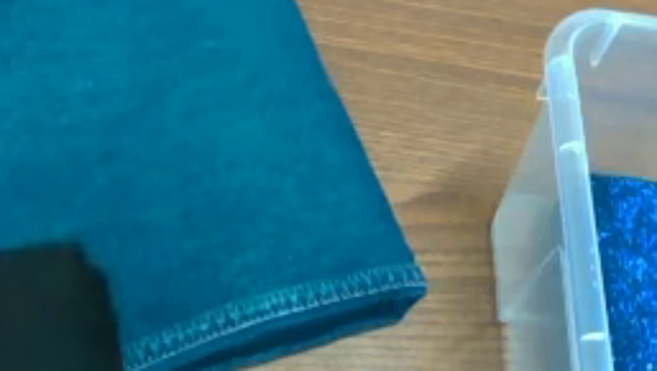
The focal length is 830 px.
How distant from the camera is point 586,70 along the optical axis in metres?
0.38

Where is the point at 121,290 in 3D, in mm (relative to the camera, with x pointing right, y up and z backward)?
(-90, -46, -361)

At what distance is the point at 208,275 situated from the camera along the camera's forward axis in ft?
1.21

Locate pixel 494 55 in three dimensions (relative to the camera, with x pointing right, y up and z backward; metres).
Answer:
(0.104, 0.080, -0.530)

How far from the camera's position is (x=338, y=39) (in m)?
0.52

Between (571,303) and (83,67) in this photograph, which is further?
(83,67)

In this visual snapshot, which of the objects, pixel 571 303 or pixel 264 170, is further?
pixel 264 170

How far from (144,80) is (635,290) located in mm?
256

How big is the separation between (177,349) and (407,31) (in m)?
0.27

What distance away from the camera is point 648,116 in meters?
0.40

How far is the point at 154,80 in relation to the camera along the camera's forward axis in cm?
41.1

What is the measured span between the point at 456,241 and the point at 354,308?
92 millimetres

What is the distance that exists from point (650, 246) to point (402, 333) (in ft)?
0.42

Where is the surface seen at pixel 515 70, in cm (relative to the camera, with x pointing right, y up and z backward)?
(11.6, 7.0, -52.6)

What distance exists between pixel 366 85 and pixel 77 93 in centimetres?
17.4

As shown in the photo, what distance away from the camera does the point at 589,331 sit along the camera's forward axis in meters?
0.29

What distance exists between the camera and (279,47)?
440 mm

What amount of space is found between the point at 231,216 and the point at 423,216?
0.409 feet

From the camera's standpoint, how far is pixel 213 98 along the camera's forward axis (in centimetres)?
41.0

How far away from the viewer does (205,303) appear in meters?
0.36
